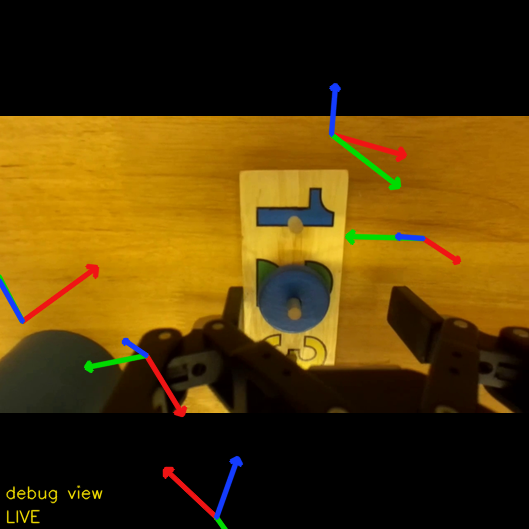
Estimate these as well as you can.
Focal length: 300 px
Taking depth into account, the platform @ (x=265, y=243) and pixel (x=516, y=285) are 146 millimetres apart.
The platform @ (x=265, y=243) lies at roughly 168 millimetres from the camera.
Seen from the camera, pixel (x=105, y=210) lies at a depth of 167 millimetres.
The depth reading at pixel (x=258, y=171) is 157 millimetres.
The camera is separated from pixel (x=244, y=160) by 157 millimetres.
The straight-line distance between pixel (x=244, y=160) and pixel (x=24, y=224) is 130 millimetres.
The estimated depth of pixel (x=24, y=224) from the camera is 171 millimetres.
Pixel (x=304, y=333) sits 183 millimetres from the camera.
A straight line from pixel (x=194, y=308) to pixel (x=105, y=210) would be 75 millimetres long.
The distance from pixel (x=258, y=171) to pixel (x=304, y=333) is 97 millimetres.
